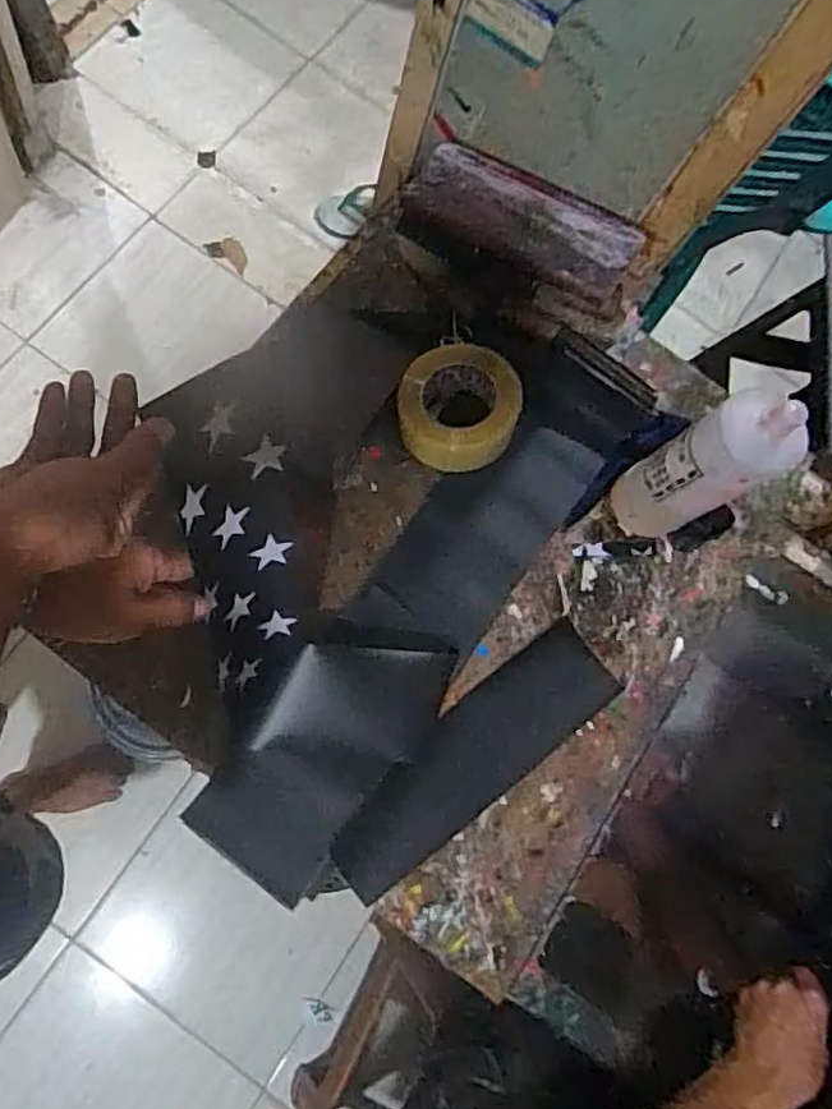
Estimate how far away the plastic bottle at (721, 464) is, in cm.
72.0
